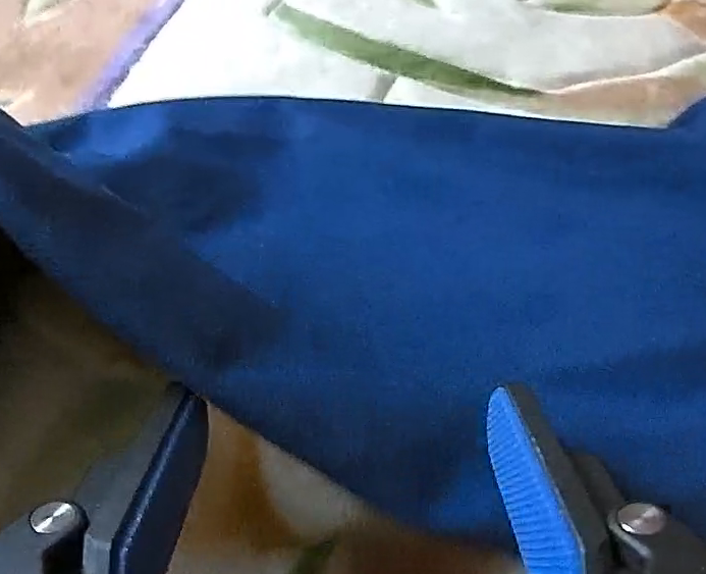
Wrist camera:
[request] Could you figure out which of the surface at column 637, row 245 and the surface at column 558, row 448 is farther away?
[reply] the surface at column 637, row 245
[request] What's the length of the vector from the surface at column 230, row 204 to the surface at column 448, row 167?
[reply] 6.7 cm
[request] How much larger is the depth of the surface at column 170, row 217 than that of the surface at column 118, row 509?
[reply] 10.1 cm
